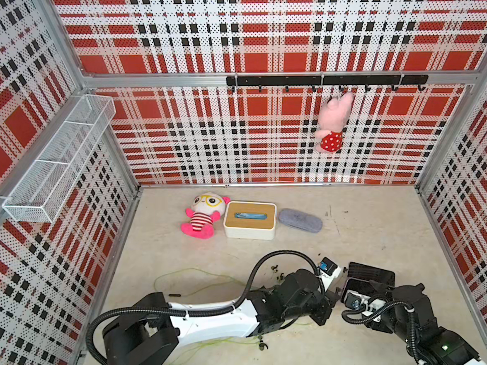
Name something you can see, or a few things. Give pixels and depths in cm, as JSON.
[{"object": "pink striped plush doll", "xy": [207, 208], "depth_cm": 108.1}, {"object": "white tissue box wooden lid", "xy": [249, 220], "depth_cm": 105.3}, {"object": "grey fabric case", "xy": [289, 217], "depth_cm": 108.9}]
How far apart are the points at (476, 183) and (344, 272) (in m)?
0.50
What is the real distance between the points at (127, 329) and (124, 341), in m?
0.02
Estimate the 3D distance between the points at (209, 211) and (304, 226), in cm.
33.9
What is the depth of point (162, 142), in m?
1.12
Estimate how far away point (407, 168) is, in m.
1.22
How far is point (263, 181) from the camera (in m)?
1.27
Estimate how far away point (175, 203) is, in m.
1.19
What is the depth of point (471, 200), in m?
0.99
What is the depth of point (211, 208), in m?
1.08
